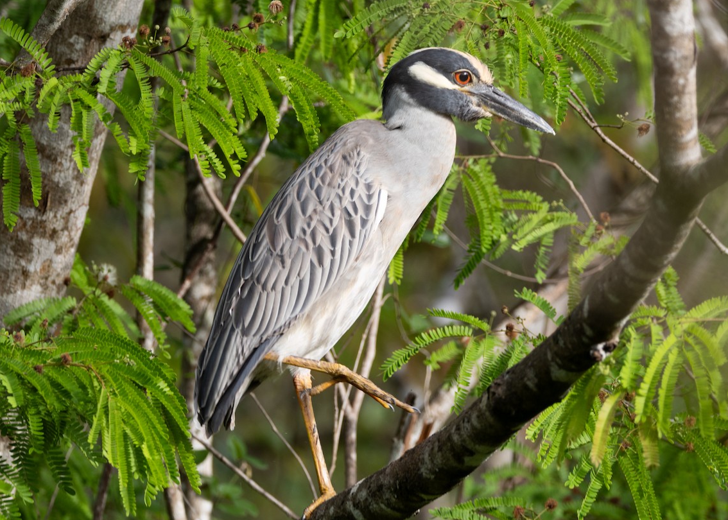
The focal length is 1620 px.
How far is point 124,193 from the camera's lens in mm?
11640

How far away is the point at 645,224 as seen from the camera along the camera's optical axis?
3889 millimetres

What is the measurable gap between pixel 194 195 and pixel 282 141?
2.58ft

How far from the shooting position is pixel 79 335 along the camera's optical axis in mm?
6752

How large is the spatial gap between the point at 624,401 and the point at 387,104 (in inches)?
118

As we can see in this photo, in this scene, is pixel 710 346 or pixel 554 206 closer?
pixel 710 346

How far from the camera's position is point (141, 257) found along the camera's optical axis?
32.6ft

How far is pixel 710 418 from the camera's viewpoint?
4699 millimetres

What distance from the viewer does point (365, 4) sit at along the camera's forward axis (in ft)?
32.3

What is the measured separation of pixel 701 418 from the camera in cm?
475

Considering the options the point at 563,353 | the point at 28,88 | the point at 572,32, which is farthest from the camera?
the point at 572,32

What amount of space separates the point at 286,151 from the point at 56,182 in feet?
11.3

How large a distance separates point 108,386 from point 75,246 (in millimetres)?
2085

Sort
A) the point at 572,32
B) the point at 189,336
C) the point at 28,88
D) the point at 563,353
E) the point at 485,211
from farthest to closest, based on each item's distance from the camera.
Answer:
the point at 189,336 → the point at 485,211 → the point at 572,32 → the point at 28,88 → the point at 563,353

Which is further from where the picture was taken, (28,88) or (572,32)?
(572,32)

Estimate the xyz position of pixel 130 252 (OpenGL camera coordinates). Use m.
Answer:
(-2.31, 0.07, -15.98)

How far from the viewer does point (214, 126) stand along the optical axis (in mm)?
6606

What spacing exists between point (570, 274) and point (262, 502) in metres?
11.0

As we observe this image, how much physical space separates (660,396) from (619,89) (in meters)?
12.5

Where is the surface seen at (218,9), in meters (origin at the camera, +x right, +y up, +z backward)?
(-0.92, 1.59, -10.31)

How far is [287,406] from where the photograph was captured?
1798 centimetres

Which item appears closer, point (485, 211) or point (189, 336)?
point (485, 211)

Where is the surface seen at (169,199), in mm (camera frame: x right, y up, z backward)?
(-2359, 735, -19640)
